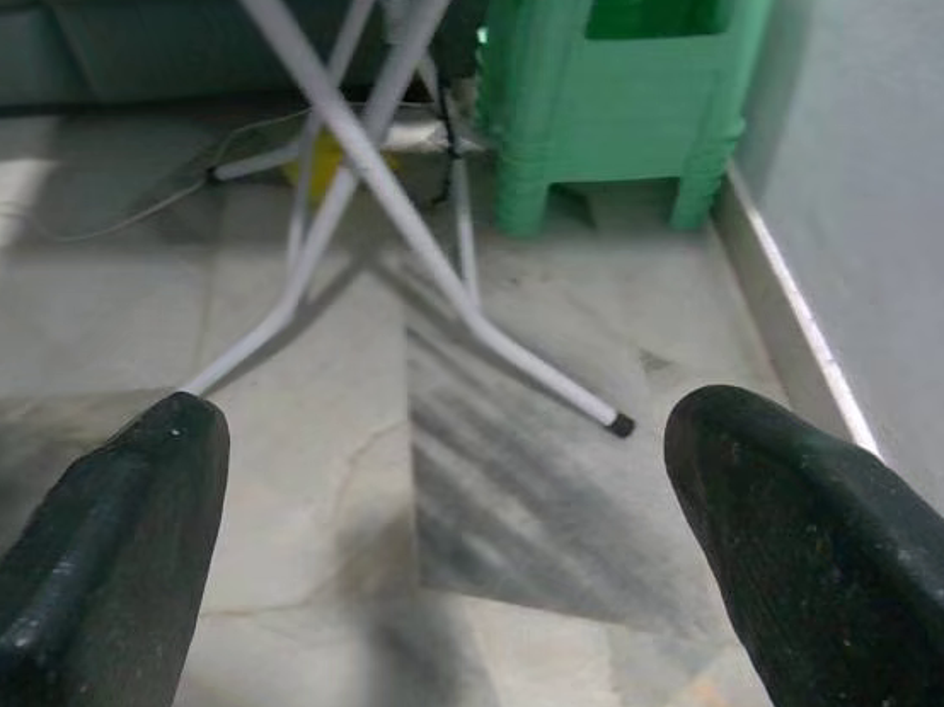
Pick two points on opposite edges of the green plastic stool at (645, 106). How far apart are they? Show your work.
True size ≈ 41.6 cm
Edge pixels: (477, 106), (742, 106)
Size in the image = 742 - 477 = 265 px
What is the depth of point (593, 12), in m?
0.91
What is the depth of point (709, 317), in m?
0.99
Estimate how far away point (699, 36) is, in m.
0.88
